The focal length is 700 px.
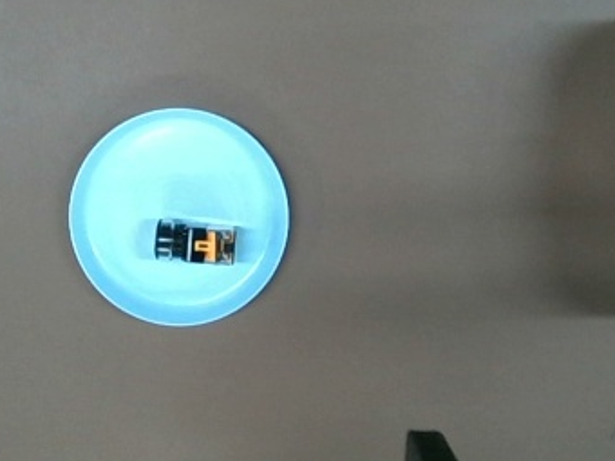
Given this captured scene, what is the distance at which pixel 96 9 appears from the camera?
1.871 feet

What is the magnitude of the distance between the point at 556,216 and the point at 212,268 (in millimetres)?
304

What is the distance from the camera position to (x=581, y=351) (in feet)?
2.15

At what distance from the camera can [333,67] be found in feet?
1.96

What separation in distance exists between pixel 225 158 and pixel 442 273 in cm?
21.6

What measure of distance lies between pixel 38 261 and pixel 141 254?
9.2 centimetres

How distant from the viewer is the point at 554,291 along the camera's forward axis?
2.114 ft

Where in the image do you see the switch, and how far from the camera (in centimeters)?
[194,244], 57.2 centimeters

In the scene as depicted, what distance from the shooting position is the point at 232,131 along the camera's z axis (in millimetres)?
586

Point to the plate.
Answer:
[147, 170]

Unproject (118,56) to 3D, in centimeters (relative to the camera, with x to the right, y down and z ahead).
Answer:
(-16.1, -14.7, 57.8)

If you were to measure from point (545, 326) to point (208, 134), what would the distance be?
343 mm

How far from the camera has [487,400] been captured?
0.65 m

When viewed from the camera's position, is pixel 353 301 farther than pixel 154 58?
Yes

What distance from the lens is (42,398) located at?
61.5 cm

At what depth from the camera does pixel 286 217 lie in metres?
0.60

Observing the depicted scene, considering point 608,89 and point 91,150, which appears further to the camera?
point 608,89

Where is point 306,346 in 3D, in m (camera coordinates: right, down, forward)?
(-0.002, 0.103, 0.631)

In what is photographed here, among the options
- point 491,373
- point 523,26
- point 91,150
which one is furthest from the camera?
point 491,373
